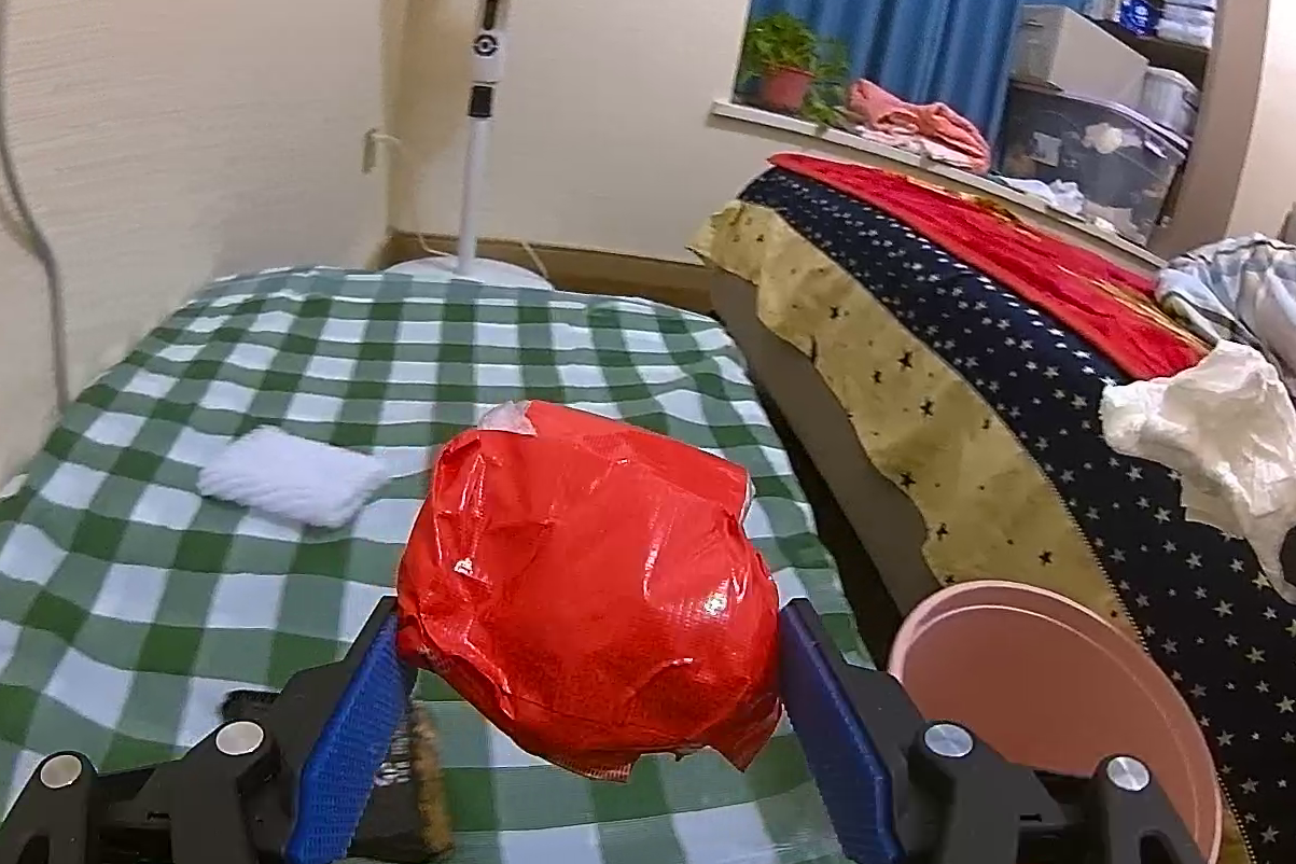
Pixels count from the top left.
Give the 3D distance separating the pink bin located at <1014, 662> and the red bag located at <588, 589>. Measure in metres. Estimated: 0.40 m.
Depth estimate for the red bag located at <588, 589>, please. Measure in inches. I'd say 4 in.
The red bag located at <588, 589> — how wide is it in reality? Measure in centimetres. roughly 7 cm
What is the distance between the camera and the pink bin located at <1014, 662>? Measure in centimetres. Roughly 36 cm.
